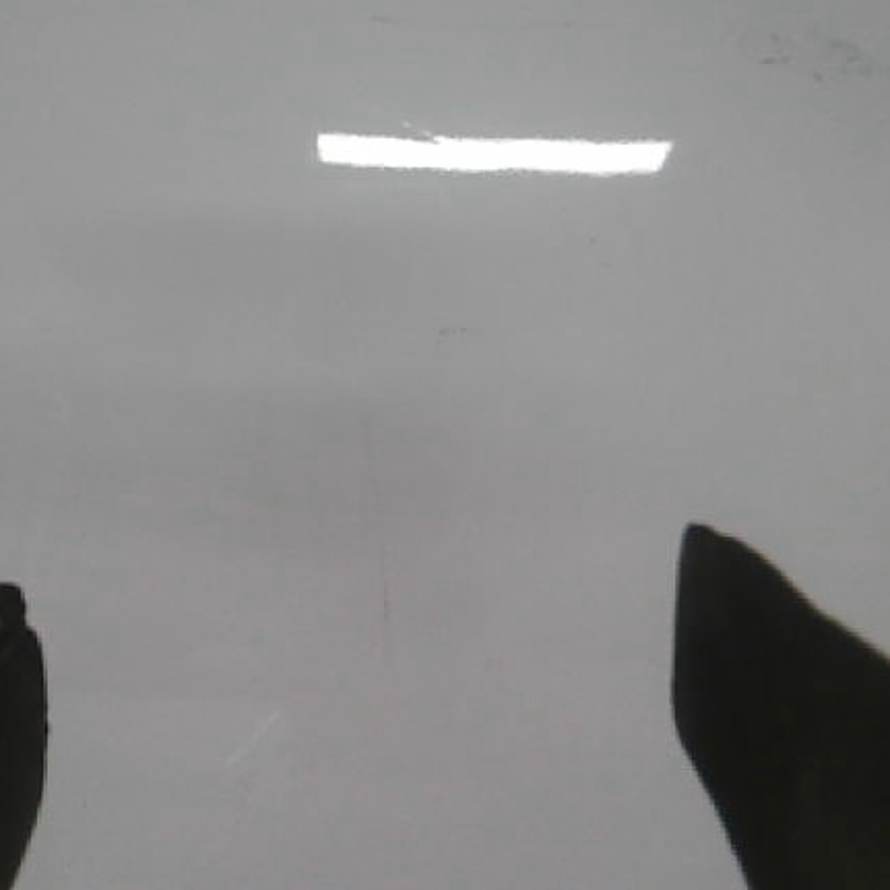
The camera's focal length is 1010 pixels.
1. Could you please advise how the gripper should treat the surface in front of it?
Move slowly and avoid pressing or dragging the fingertips, so that the glossy surface doesn't get scratched.
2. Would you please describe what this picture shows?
It shows a plain, glossy grey surface with a bright strip of reflected light and a few faint marks, with dark gripper fingers at the lower left and right edges.
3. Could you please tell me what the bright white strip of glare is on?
The bright strip of glare is on the smooth grey surface.
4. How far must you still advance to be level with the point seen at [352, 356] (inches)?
8.8
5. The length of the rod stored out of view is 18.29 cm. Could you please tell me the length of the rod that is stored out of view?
18.29 cm
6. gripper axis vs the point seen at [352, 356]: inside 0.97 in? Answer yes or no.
No.
